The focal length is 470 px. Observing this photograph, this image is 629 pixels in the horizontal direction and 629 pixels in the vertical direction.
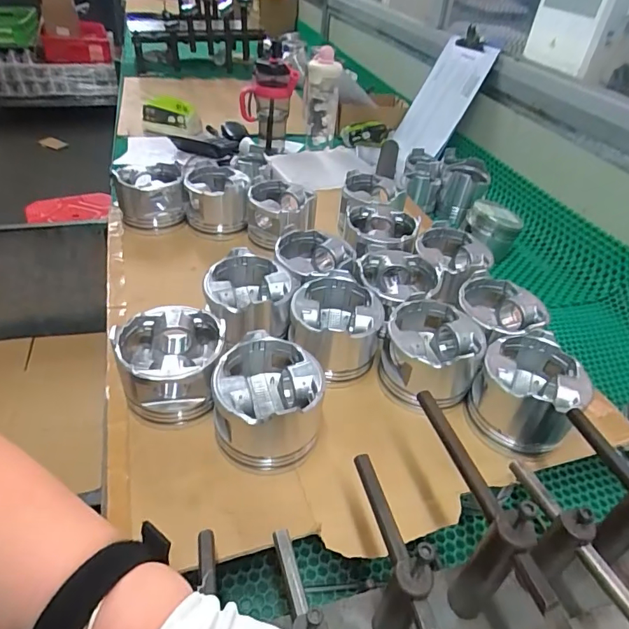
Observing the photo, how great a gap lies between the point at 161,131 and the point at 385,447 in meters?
1.18

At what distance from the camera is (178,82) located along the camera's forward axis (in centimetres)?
179.3

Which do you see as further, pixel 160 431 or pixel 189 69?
pixel 189 69

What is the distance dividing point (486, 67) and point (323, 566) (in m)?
1.19

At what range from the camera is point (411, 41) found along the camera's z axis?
1.60 metres

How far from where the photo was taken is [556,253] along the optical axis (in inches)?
38.93

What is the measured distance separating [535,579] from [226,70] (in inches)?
85.98

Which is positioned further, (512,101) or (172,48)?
(172,48)

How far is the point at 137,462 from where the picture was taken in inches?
17.29

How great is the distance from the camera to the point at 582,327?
2.851 feet

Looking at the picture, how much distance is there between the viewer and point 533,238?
1.04m

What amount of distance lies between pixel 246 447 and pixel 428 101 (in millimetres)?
1252

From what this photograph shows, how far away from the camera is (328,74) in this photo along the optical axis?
3.938ft

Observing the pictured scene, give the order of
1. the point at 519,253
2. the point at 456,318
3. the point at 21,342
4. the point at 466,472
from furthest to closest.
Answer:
the point at 21,342, the point at 519,253, the point at 456,318, the point at 466,472

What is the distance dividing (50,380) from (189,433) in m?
0.88

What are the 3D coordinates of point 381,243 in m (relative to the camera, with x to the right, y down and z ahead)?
(0.091, -0.097, 0.639)

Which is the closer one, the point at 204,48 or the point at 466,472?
the point at 466,472

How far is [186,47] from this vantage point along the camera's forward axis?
1995 mm

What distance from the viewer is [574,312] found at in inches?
34.29

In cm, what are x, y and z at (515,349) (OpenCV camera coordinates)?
(21.9, 3.8, 51.1)

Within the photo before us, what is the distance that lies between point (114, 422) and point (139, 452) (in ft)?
0.16

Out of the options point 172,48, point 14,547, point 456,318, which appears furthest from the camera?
point 172,48

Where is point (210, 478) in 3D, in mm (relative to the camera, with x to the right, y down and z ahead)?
(-95, 150, 429)
